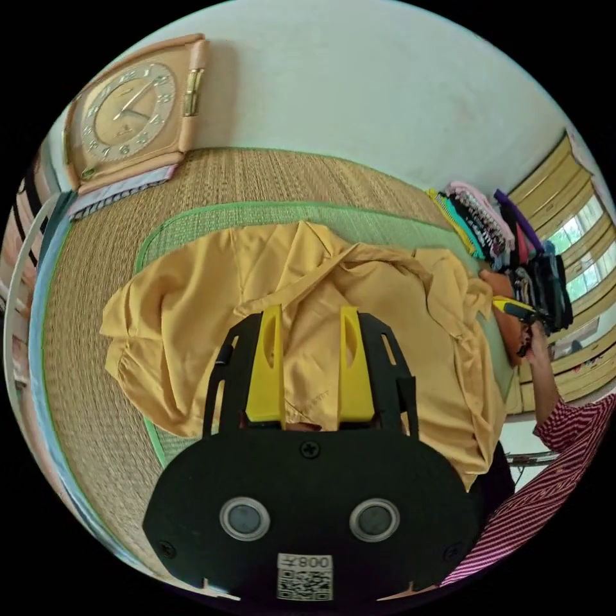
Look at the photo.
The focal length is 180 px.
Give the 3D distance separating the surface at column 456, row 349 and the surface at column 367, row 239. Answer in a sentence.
The direct distance between the surface at column 456, row 349 and the surface at column 367, row 239 works out to 29.9 centimetres.
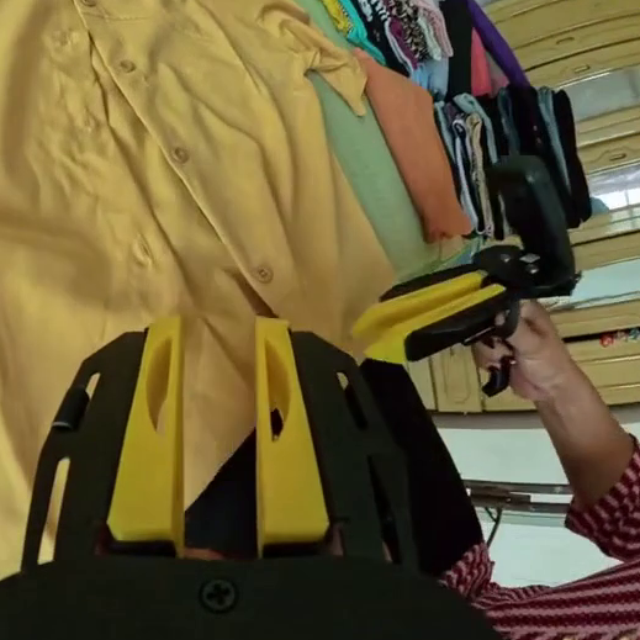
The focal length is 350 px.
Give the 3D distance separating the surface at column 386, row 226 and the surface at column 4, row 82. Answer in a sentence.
The direct distance between the surface at column 386, row 226 and the surface at column 4, row 82 works out to 47.7 centimetres.
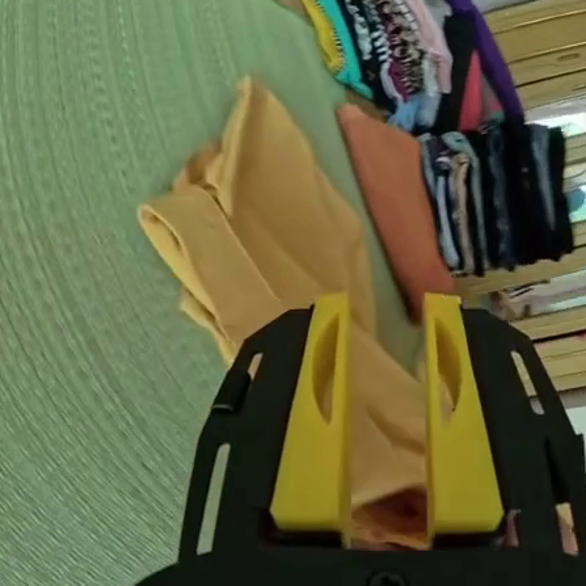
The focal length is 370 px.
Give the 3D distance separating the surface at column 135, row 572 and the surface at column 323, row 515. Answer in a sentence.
The direct distance between the surface at column 135, row 572 and the surface at column 323, row 515 works out to 16.8 centimetres.
